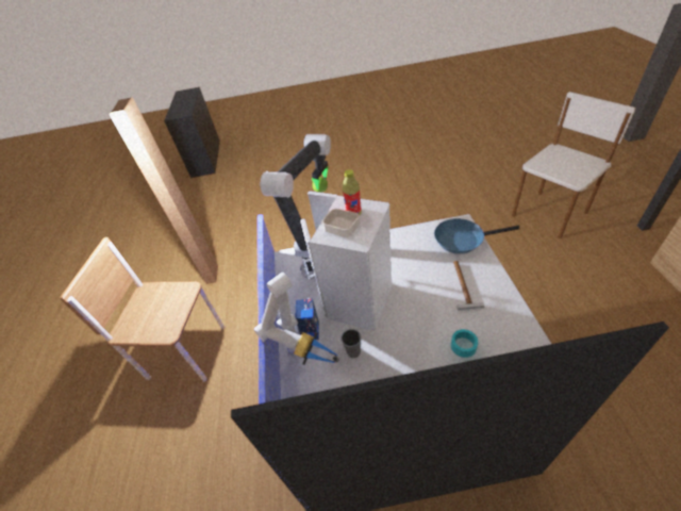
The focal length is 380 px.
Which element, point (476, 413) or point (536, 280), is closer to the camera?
point (476, 413)

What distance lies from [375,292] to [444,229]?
0.700 m

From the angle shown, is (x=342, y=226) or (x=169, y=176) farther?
(x=169, y=176)

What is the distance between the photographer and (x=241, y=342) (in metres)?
2.547

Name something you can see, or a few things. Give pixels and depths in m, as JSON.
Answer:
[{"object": "tray", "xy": [341, 223], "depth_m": 1.402}, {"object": "bottle", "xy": [351, 193], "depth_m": 1.341}, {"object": "hammer", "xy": [465, 292], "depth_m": 1.676}, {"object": "box", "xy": [306, 317], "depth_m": 1.511}]

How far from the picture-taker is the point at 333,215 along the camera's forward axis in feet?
4.690

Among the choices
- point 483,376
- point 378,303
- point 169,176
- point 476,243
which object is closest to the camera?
point 483,376

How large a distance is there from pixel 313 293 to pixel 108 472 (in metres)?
1.519

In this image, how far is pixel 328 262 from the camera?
140.0cm

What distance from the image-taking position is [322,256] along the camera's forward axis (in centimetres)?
138.5

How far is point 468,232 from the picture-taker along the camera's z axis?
1.959 m

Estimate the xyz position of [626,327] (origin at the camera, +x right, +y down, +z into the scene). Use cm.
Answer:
(171.0, 43.0, 229.5)

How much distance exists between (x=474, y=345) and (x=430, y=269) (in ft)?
1.496

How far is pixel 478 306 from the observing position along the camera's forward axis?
1.619m

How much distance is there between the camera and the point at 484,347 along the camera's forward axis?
1.509 metres

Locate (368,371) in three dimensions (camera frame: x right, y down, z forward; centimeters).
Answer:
(11.0, 45.1, 149.8)

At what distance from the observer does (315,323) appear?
1573 mm

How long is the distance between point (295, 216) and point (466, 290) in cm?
80.9
